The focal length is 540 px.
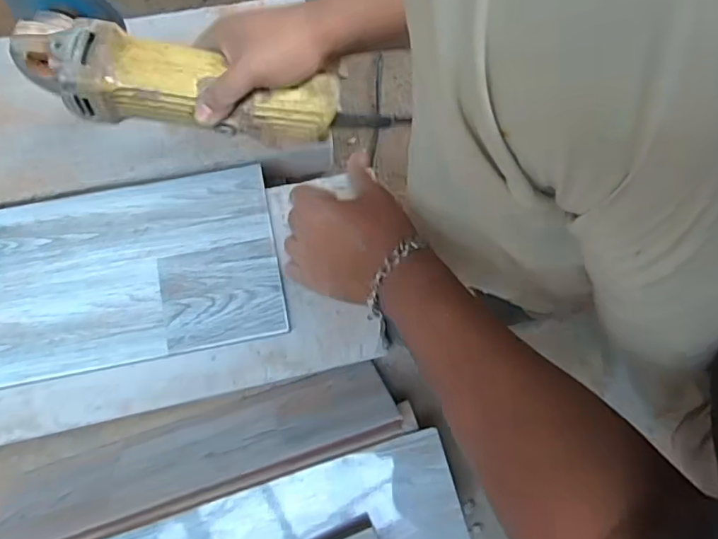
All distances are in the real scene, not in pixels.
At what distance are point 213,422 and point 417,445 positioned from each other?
21.1 cm

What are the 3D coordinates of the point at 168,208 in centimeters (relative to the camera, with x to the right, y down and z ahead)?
(-19.9, -6.4, 55.0)

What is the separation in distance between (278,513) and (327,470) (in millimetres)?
59

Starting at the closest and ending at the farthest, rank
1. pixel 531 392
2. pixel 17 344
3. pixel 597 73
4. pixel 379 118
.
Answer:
pixel 597 73
pixel 531 392
pixel 379 118
pixel 17 344

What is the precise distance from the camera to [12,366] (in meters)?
0.51

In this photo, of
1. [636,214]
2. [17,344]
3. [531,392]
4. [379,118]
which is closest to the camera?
[636,214]

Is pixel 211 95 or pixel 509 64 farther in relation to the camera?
pixel 211 95

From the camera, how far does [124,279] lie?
533 millimetres

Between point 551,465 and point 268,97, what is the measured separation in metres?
0.32

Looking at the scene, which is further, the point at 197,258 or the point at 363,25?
the point at 197,258

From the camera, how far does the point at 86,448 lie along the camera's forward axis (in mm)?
574

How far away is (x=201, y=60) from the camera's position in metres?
0.42

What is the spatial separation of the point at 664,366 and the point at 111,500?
1.527ft

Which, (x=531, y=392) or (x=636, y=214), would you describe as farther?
(x=531, y=392)

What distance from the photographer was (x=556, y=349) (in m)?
0.63

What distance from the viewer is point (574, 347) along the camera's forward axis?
2.050ft

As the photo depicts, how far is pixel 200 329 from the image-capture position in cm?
52.8

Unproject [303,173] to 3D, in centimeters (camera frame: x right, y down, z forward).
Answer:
(-6.9, -11.6, 64.6)

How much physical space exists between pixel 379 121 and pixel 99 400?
1.229 feet

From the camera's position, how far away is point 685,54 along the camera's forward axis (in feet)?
0.64

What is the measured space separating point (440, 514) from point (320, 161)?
1.305 ft

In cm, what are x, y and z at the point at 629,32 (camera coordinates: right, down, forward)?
(9.6, -8.5, 19.7)

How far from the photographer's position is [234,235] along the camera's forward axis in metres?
0.55
